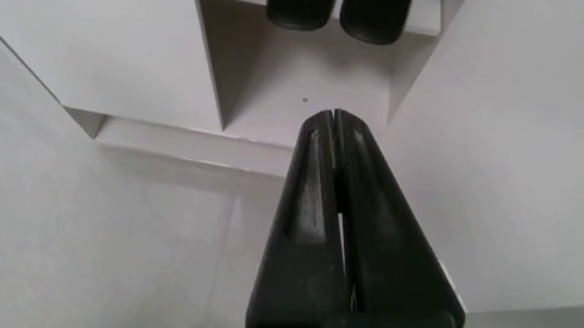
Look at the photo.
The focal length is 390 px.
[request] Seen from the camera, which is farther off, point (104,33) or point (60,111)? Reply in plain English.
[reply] Point (60,111) is more distant.
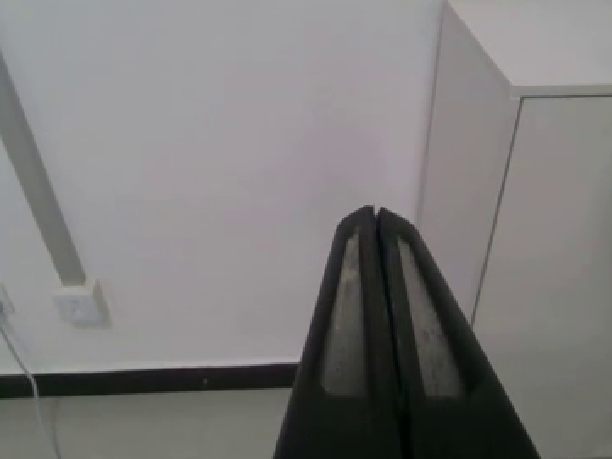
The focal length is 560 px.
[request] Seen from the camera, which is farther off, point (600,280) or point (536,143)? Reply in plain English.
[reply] Point (600,280) is more distant.
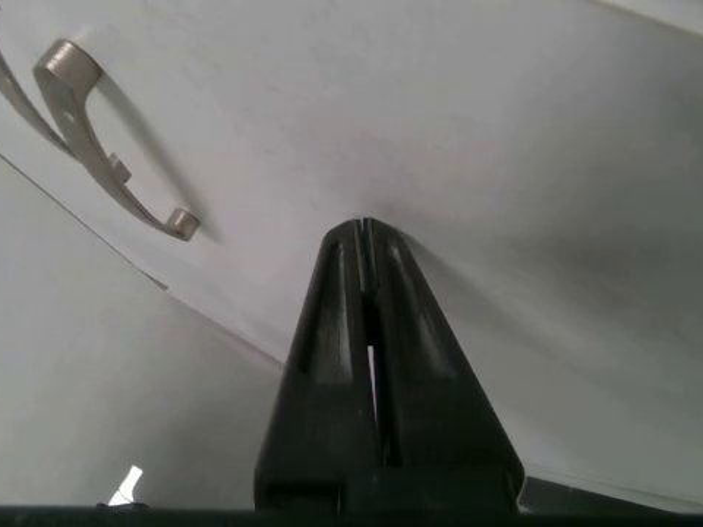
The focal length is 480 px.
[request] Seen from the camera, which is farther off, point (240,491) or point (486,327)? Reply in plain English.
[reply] Point (240,491) is more distant.
